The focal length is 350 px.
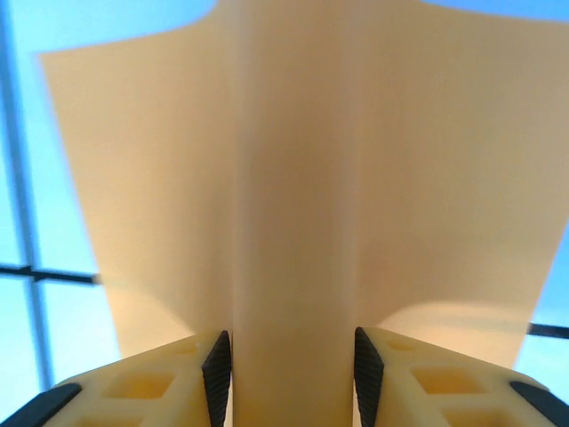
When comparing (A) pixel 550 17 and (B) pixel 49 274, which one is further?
(B) pixel 49 274

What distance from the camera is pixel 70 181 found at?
10.7 centimetres

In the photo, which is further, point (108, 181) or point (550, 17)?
point (108, 181)

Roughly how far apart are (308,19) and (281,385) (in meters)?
0.086

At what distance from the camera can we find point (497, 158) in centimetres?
9.4

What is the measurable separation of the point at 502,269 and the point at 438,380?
0.049 meters

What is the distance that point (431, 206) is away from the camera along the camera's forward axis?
0.099 metres

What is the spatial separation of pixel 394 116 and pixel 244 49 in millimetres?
42

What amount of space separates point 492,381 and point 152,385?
0.212ft

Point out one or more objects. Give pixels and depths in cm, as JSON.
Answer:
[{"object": "paper", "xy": [293, 160], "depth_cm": 8.1}]

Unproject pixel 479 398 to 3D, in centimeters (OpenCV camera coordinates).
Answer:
(3.2, 3.0, 5.7)

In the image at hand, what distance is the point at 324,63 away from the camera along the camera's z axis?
0.081 meters

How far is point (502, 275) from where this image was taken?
0.103 m

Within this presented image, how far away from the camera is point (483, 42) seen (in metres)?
0.087

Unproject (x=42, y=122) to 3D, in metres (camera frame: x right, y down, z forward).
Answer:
(-0.071, -0.028, 0.103)

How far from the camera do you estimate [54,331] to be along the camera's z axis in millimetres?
122

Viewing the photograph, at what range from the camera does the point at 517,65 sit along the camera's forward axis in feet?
0.288
